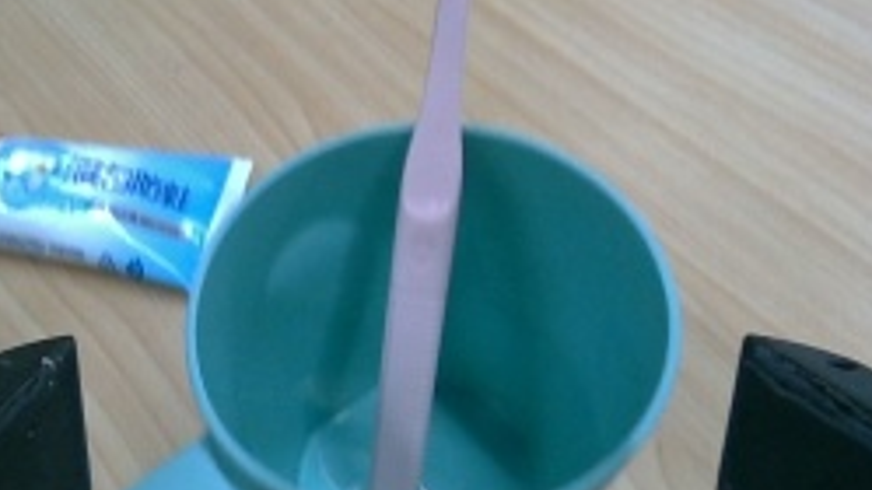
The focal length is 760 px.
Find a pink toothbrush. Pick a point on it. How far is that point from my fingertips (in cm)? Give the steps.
Where the fingertips would meet: pixel (398, 372), depth ≈ 11.2 cm
Pink toothbrush: pixel (436, 152), depth ≈ 15.3 cm
Ahead = object depth - fingertip depth = 15.3 - 11.2 = 4.1 cm
Right of the fingertips ≈ 1.1 cm
Down from the fingertips ≈ -4.2 cm
Total distance = √(ahead² + right² + down²) = √(4.1² + 1.1² + (-4.2)²) = 6.0 cm
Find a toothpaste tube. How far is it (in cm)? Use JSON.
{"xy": [110, 208], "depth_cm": 26.2}
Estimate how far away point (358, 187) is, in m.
0.17
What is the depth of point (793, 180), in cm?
27.1
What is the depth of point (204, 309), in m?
0.14
